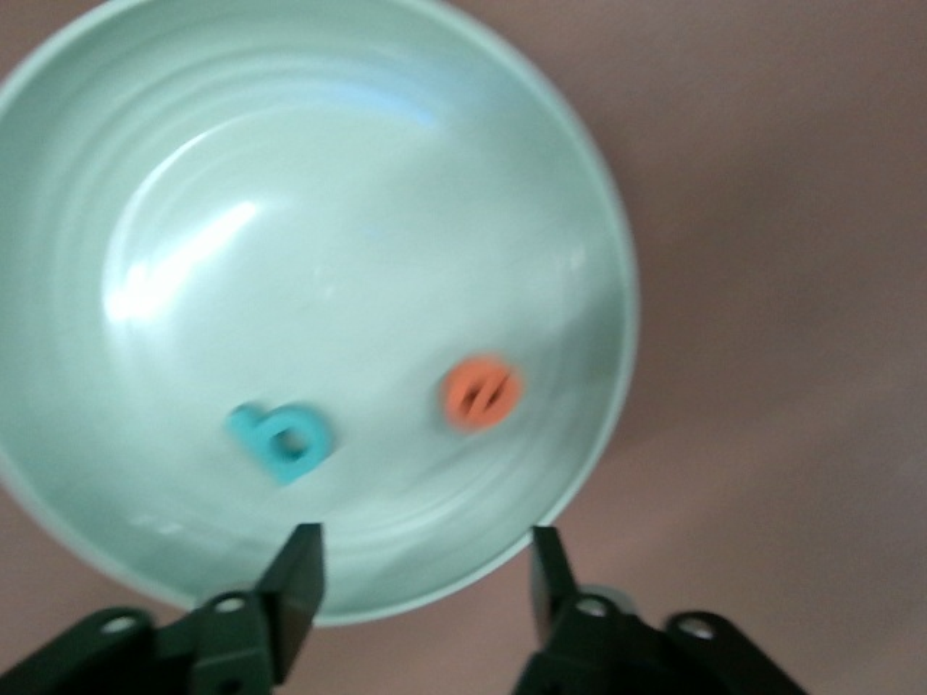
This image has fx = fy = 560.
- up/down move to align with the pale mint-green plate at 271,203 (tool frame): up: 0.103 m
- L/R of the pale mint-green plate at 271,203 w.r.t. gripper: left
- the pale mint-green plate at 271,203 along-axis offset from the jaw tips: 0.021 m
